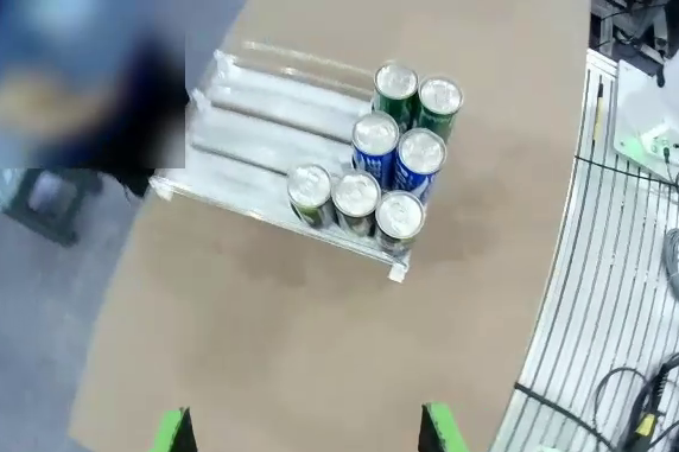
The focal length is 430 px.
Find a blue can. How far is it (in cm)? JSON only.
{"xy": [375, 129], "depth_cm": 43.7}
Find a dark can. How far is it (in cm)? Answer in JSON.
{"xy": [357, 189], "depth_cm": 44.8}
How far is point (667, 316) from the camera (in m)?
0.611
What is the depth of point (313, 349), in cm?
55.9
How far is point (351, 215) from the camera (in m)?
0.447
